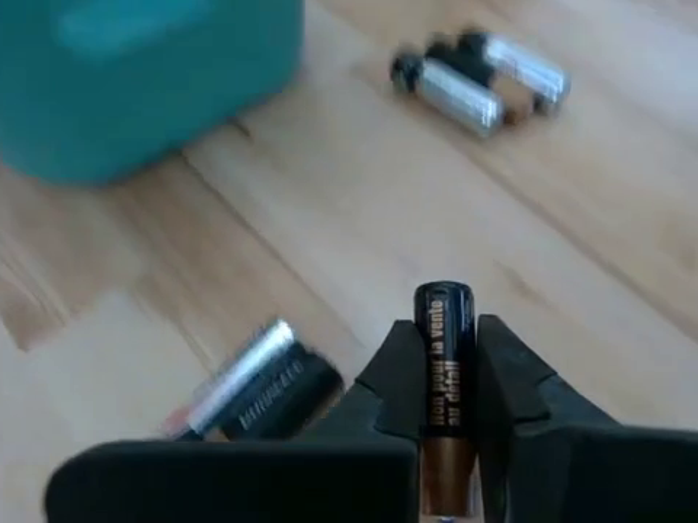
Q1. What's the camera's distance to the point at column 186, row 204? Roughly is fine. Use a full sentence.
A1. In camera coordinates, the point at column 186, row 204 has a depth of 7 inches.

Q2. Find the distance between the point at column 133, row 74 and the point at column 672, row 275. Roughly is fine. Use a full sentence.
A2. The point at column 133, row 74 and the point at column 672, row 275 are 7 inches apart.

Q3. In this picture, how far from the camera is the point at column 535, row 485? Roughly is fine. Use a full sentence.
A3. The distance between the camera and the point at column 535, row 485 comes out to 2 inches.

